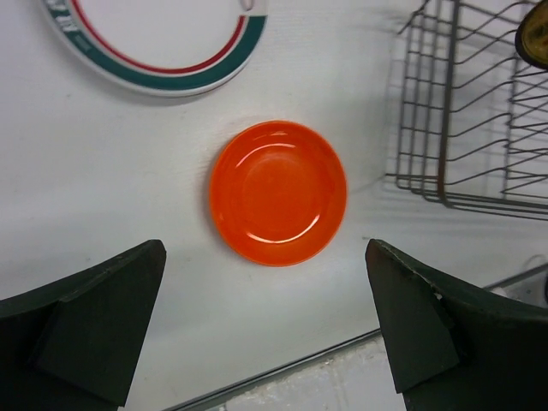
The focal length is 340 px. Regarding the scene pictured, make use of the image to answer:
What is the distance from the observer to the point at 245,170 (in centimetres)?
34.3

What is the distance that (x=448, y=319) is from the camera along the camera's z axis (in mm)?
79

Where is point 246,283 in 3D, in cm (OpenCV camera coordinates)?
(-3.2, 7.8, 35.4)

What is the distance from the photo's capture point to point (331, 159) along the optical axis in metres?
0.363

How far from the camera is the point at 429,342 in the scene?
8.9cm

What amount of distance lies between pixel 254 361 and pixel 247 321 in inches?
1.83

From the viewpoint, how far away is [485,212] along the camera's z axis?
454 mm

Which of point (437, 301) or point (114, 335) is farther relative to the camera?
point (114, 335)

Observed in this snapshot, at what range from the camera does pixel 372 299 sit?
1.325 feet

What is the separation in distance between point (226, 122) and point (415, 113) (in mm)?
233

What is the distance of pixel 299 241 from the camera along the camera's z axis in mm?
363

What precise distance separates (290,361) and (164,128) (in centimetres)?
28.2

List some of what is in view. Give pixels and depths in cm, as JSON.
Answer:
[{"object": "rack", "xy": [470, 129], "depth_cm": 41.7}, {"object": "orange plate", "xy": [278, 192], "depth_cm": 35.6}]

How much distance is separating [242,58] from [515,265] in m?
0.466

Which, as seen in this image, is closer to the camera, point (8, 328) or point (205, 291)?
point (8, 328)

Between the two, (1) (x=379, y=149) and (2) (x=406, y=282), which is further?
(1) (x=379, y=149)

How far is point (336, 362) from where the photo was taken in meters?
0.388

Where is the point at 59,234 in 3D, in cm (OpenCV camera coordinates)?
(-19.5, 2.2, 29.8)
